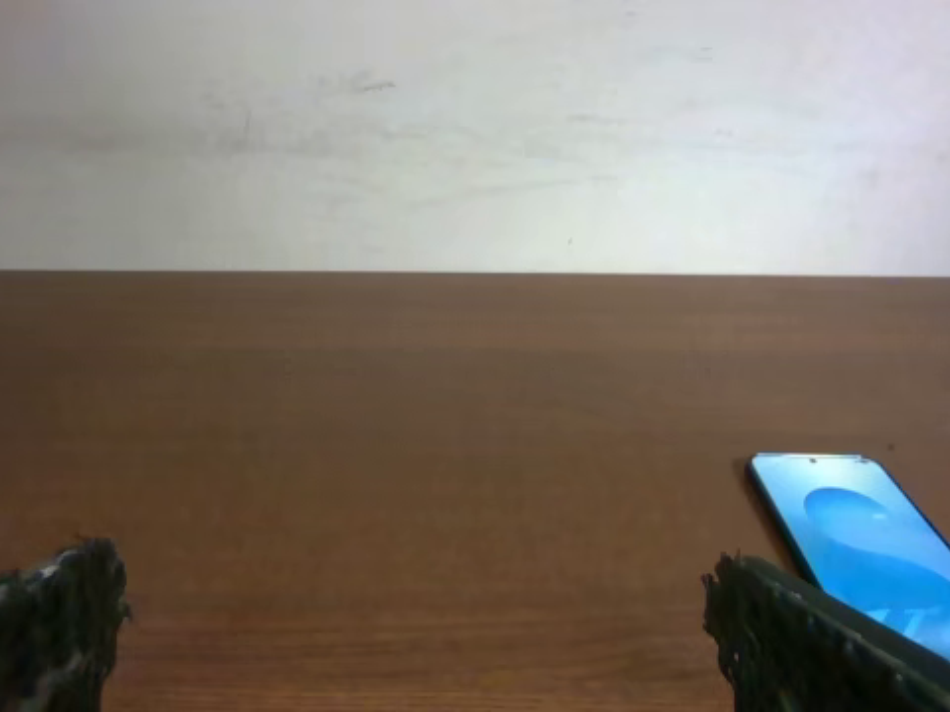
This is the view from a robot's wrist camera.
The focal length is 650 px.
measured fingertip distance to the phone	309 mm.
